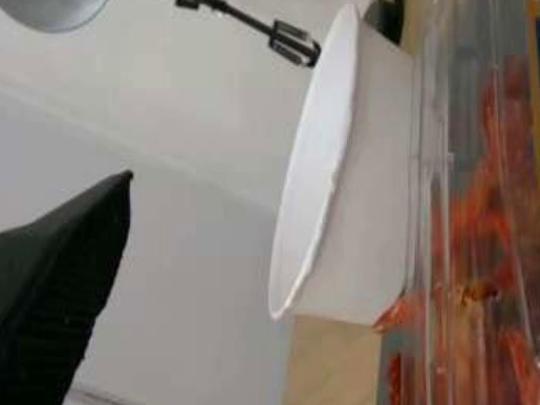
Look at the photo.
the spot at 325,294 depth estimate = 40.1 cm.
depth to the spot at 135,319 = 117.0 cm.
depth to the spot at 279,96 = 100.0 cm.
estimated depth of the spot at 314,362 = 62.8 cm.
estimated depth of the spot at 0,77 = 115.8 cm.
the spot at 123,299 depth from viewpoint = 117.0 cm.
